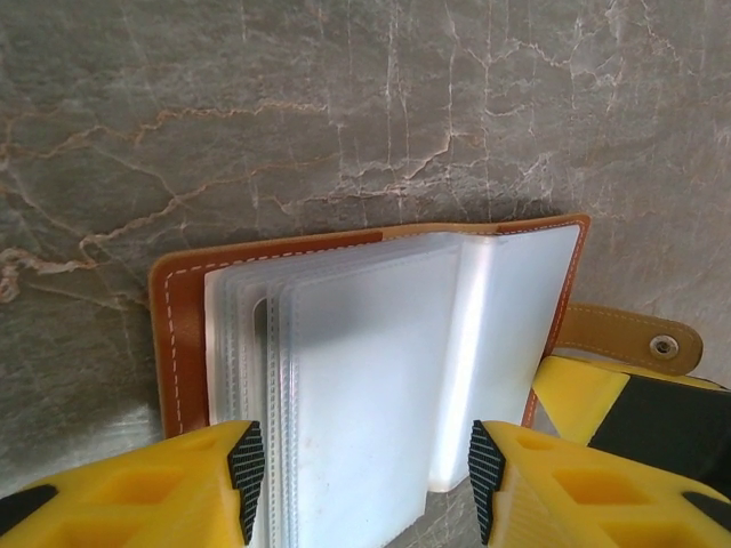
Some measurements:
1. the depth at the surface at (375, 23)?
10.4 cm
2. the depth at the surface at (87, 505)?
6.0 cm
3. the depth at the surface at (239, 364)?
9.6 cm
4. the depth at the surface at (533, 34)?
13.5 cm
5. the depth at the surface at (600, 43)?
15.5 cm
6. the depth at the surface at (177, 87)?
8.4 cm
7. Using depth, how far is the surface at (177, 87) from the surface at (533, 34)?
10.7 cm
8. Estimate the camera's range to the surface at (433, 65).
11.7 cm
